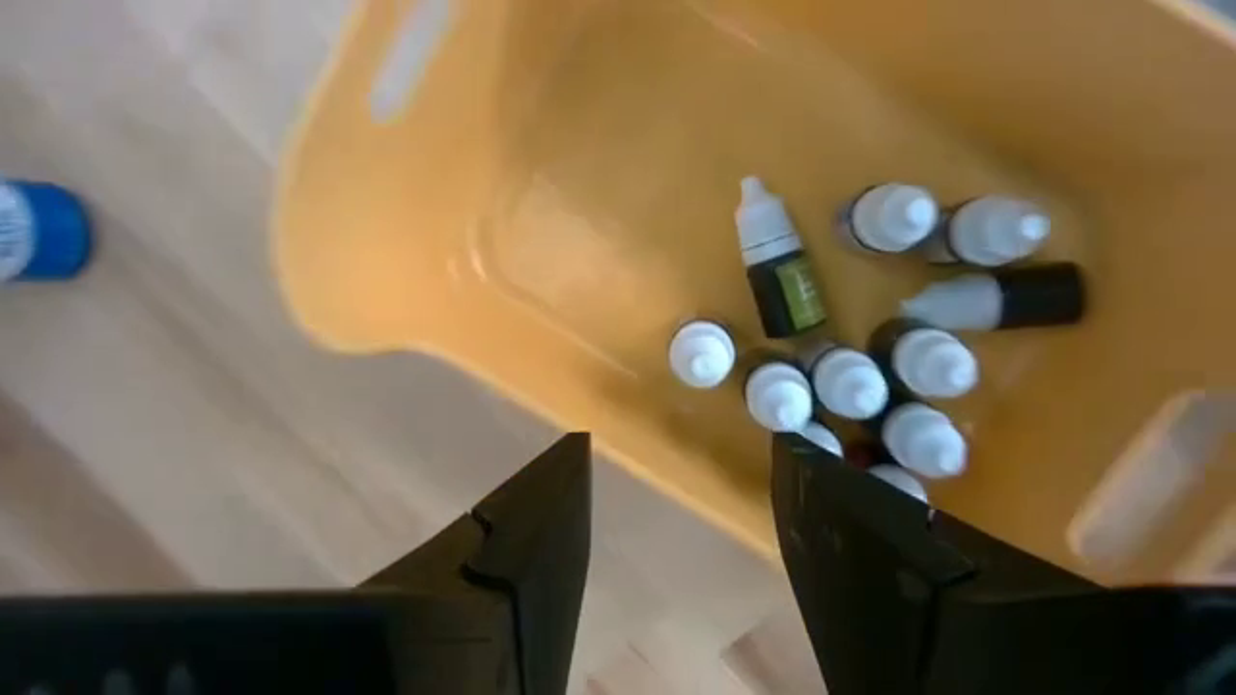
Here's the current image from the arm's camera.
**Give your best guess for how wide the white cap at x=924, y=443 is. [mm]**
~23mm

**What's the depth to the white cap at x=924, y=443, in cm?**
~16.6cm

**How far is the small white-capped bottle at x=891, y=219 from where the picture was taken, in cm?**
~15.7cm

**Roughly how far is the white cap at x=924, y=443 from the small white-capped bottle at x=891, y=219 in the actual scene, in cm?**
~6.0cm

